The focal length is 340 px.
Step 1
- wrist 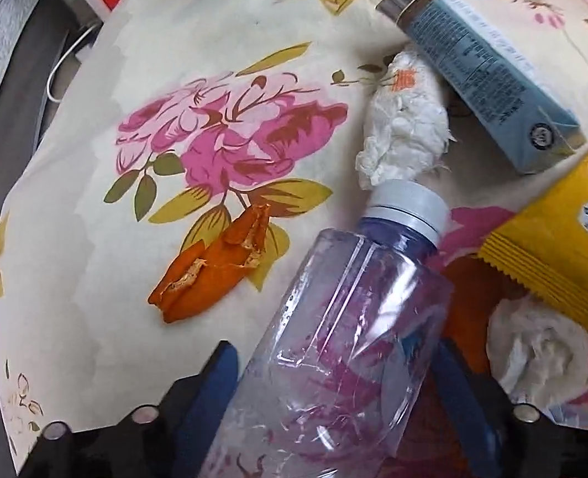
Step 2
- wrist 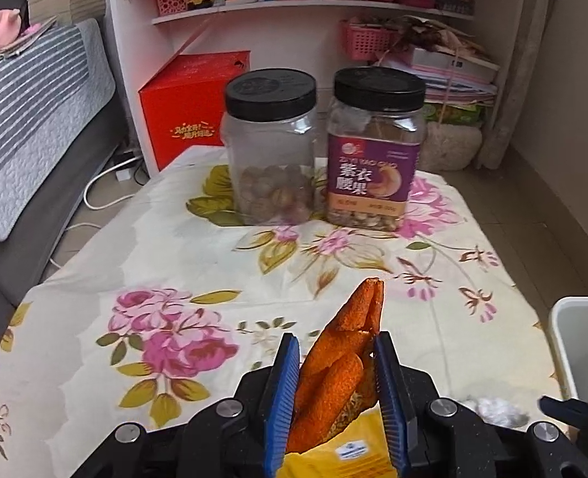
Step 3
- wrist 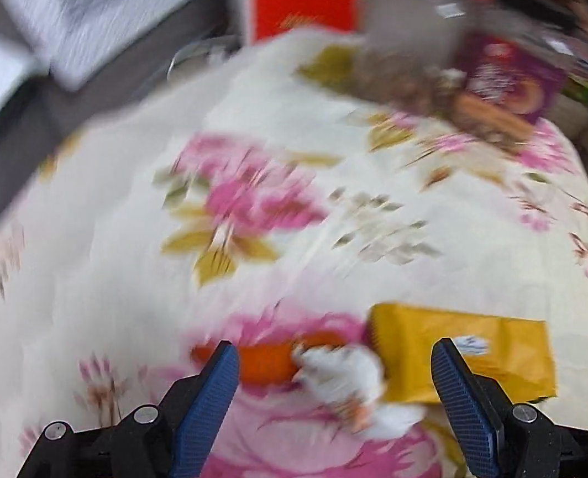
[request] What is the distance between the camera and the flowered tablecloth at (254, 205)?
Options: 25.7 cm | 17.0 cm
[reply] 25.7 cm
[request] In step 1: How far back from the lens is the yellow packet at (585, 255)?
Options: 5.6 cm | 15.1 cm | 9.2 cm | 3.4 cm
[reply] 9.2 cm
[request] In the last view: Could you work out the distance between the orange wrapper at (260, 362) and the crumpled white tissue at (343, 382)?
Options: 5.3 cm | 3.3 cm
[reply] 5.3 cm
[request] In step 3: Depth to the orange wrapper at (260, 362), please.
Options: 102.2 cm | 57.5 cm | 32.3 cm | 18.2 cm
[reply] 18.2 cm
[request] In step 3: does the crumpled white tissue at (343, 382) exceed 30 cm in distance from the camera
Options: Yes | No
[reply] No
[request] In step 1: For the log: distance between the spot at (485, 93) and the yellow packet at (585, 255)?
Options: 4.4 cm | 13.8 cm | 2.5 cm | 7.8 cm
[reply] 7.8 cm
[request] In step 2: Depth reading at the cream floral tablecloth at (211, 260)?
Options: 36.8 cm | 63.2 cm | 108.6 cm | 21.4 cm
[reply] 36.8 cm
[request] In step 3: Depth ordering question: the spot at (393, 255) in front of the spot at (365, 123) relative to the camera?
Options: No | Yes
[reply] Yes
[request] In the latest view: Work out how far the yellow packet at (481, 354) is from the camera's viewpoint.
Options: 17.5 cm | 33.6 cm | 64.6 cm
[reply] 17.5 cm
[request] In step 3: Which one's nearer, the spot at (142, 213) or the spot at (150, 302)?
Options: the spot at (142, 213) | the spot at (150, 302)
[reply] the spot at (150, 302)
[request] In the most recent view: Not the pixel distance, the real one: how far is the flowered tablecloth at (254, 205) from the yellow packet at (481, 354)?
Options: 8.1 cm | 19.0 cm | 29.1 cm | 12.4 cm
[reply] 19.0 cm
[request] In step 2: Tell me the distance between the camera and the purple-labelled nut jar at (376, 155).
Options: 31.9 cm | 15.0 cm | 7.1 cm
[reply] 31.9 cm
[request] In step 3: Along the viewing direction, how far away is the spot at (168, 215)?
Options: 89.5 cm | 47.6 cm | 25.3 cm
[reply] 25.3 cm
